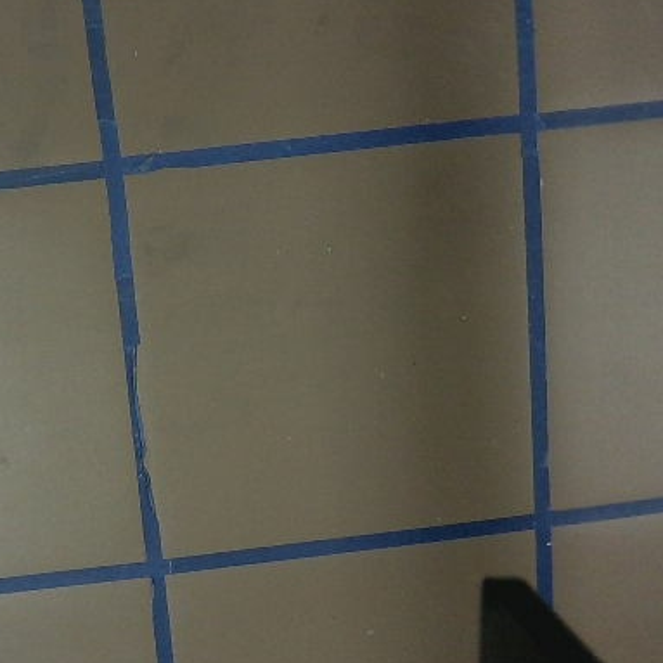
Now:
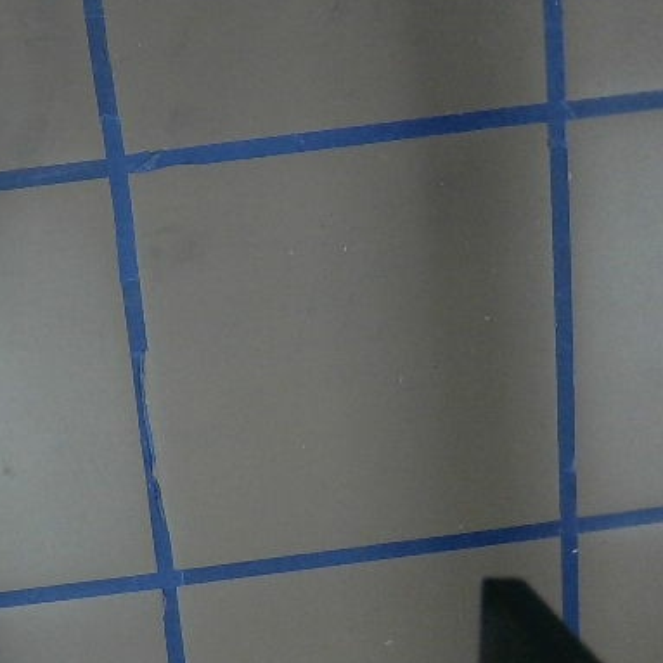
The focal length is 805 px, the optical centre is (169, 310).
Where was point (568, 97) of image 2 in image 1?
[540, 110]
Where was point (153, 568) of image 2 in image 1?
[142, 557]
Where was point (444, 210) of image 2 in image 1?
[422, 214]
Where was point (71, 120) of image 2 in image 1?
[70, 123]
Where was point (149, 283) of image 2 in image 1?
[142, 279]
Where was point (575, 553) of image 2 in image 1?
[549, 546]
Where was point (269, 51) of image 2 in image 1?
[258, 61]
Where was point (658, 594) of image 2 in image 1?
[628, 587]
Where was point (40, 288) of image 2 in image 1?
[38, 283]
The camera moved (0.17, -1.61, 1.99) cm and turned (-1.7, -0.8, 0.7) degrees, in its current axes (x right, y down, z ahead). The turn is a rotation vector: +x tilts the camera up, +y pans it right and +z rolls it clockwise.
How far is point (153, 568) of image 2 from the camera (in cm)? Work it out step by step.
Match in image 1: (142, 557)
Lens distortion: small
Without the rotation = (142, 557) rotated by (1.7, 0.8, -0.7) degrees = (156, 531)
Shift in y = 531 - 568 = -37 px
Pixels from centre = 531 - 310 = 221 px
Depth = (focal length * move down - pixels from centre * move ahead) / shift = (805 * (-1.61) - 221 * 1.99) / (-37) = (-1296.05 - 439.79) / (-37) = -1735.84 / (-37) = 46.9 cm
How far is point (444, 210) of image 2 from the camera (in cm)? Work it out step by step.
Match in image 1: (422, 214)
Lens distortion: small
Without the rotation = (422, 214) rotated by (1.7, 0.8, -0.7) degrees = (434, 186)
Shift in y = 186 - 210 = -24 px
Pixels from centre = 186 - 310 = -124 px
Depth = (focal length * move down - pixels from centre * move ahead) / shift = (805 * (-1.61) - (-124) * 1.99) / (-24) = (-1296.05 - (-246.76)) / (-24) = -1049.29 / (-24) = 43.7 cm
